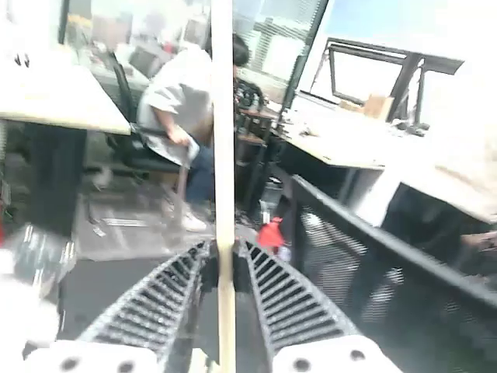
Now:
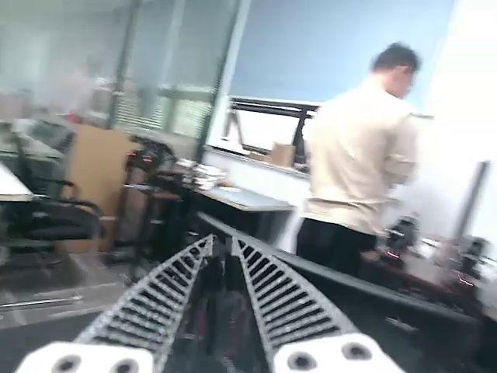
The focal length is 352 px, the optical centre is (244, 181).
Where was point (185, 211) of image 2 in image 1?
[268, 157]
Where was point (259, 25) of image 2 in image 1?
out of view
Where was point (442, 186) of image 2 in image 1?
out of view
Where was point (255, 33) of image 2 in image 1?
out of view
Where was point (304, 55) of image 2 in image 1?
out of view
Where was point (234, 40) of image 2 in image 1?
out of view
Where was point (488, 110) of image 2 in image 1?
out of view
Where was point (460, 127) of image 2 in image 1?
out of view
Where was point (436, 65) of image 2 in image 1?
out of view
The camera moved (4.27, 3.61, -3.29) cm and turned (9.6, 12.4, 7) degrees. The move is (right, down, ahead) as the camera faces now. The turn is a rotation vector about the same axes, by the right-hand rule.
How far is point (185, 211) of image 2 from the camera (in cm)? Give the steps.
Match in image 1: (268, 157)
Lens distortion: small
Corrected for the turn = (268, 157) rotated by (-9.6, -12.4, -7) degrees = (192, 218)
Parallax in x = 192 - 185 = 7 px, too small to triangulate
Depth by eye ≈ 225.2 cm
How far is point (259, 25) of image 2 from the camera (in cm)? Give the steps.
Match in image 1: out of view, so can't triangulate
Depth by eye ≈ 309.4 cm
